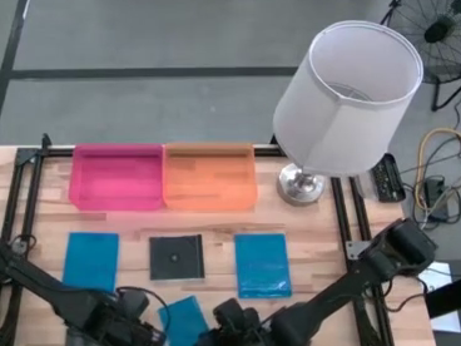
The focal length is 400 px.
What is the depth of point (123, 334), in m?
0.694
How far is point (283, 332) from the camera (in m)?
0.682
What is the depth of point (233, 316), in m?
0.789
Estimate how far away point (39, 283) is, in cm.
67.3
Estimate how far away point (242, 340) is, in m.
0.763
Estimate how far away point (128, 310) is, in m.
0.817
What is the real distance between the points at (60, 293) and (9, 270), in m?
0.094
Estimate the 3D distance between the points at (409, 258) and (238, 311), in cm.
32.1
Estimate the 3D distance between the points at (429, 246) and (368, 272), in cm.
11.2
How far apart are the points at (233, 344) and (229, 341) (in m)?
0.010
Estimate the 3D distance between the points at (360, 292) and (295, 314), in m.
0.110
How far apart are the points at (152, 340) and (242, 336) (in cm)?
17.9
